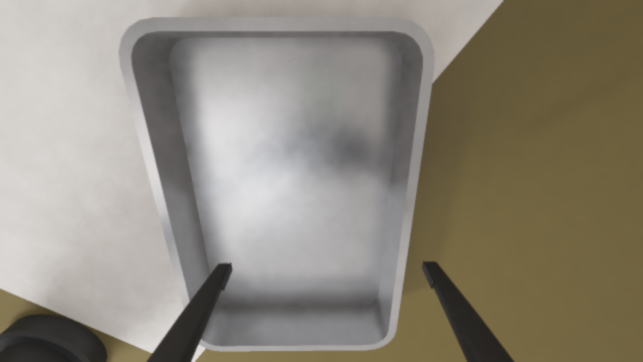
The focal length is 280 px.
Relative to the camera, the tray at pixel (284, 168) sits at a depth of eight inches.
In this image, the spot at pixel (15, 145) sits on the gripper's left.
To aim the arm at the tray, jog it one inch to the left and one inch up.
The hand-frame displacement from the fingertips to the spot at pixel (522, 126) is five inches to the right, two inches up and three inches forward.
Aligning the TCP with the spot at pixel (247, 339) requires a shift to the left.
